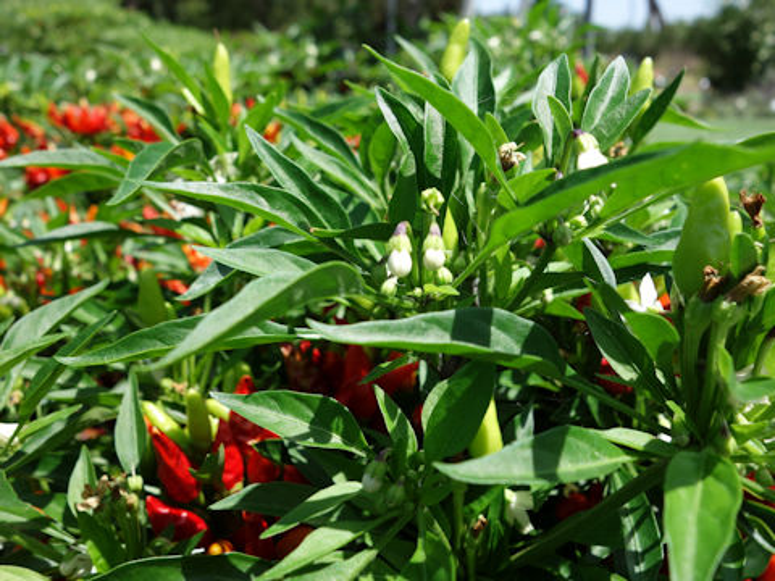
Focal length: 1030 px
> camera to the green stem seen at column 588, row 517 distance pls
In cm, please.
approx. 28.6 cm
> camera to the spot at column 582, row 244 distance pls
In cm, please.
approx. 30.6 cm
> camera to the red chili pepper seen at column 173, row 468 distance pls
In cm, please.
approx. 35.1 cm
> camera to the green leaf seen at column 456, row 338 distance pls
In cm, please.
approx. 26.0 cm
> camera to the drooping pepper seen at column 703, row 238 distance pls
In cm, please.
approx. 27.7 cm
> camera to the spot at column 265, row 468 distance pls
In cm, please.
approx. 34.7 cm
